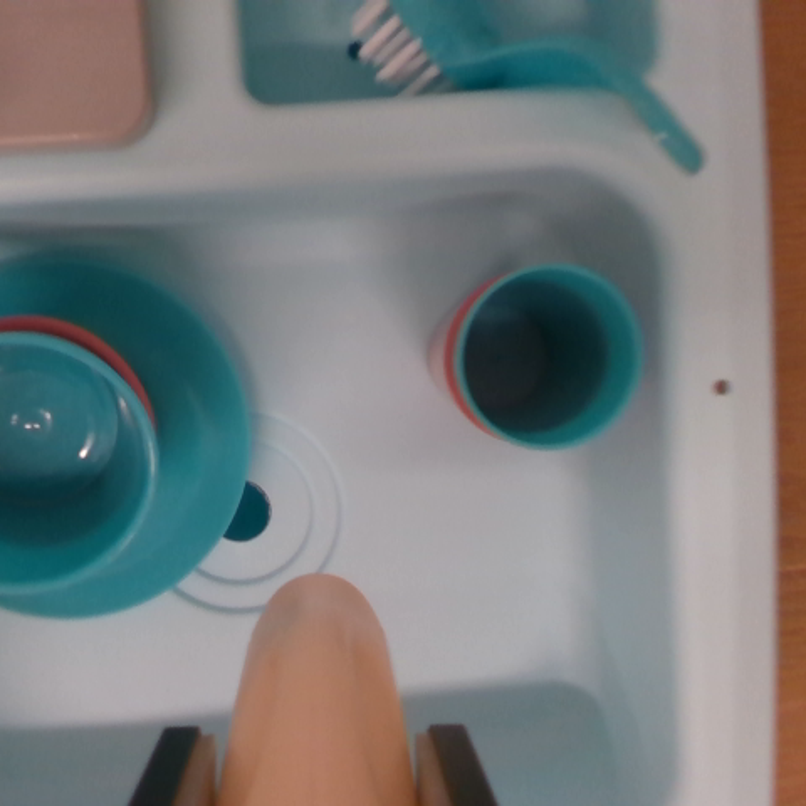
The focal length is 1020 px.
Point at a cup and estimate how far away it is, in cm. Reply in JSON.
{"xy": [538, 356], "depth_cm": 27.8}
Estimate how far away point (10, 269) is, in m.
0.28
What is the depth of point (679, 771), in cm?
25.6
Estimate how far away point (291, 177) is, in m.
0.23
